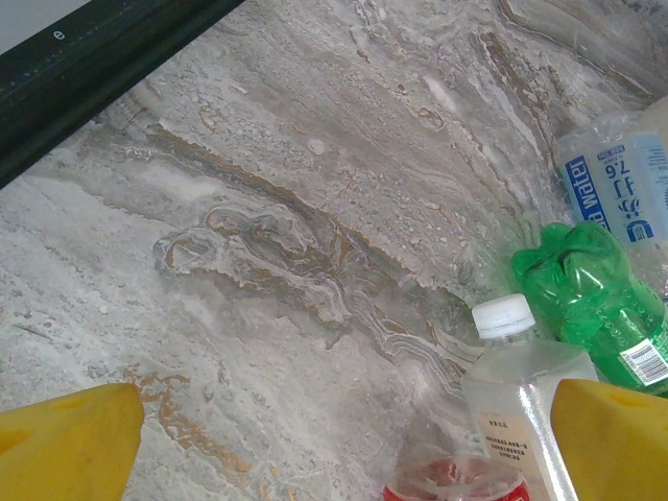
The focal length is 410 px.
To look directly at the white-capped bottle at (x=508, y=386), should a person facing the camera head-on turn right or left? left
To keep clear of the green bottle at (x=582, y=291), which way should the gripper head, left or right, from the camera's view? left
